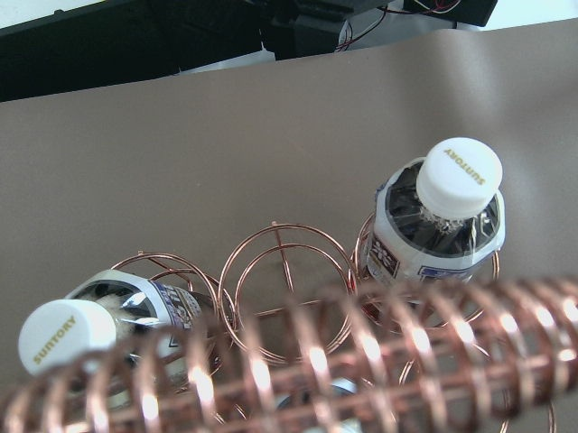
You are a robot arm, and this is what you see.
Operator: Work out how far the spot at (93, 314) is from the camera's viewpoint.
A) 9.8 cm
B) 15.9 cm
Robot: B)
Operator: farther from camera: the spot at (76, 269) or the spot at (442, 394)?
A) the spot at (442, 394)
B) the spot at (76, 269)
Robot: B)
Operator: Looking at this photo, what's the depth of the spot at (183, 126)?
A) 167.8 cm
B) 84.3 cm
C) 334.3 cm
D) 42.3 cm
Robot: D)
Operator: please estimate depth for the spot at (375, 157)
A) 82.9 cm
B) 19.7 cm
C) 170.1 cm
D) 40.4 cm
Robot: D)
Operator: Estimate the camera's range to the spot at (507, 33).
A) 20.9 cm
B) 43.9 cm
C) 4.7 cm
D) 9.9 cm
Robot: B)
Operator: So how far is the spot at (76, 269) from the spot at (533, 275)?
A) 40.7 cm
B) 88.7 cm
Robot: A)
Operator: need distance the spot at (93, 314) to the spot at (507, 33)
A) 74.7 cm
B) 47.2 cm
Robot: B)
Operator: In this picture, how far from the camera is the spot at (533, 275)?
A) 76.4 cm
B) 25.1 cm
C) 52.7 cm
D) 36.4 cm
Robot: D)
